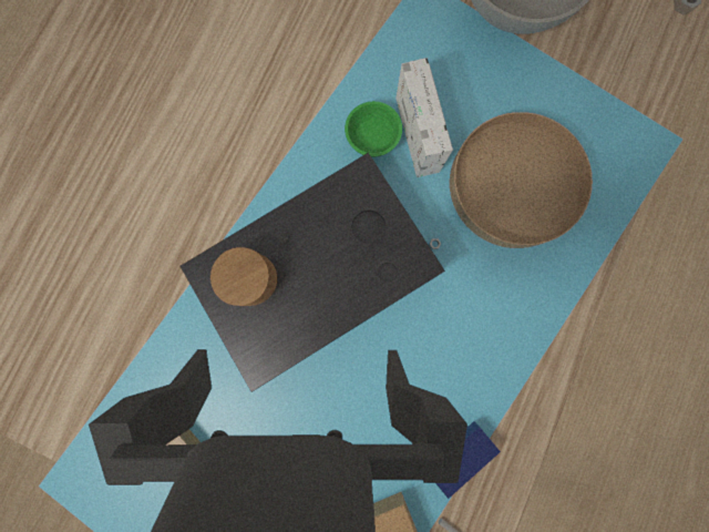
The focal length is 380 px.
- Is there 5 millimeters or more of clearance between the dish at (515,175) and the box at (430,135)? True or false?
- true
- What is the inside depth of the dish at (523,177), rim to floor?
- about 18 millimeters
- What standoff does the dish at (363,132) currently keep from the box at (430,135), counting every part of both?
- about 5 millimeters
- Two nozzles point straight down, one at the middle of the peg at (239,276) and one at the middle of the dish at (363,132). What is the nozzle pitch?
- about 182 millimeters
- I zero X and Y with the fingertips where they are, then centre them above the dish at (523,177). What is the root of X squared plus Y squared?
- about 233 millimeters
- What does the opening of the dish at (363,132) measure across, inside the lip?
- about 49 millimeters
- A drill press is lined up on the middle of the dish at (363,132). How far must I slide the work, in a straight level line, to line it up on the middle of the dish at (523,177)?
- about 149 millimeters
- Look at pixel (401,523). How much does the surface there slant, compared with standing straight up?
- about 90°
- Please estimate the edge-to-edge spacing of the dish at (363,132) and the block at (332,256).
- about 5 millimeters
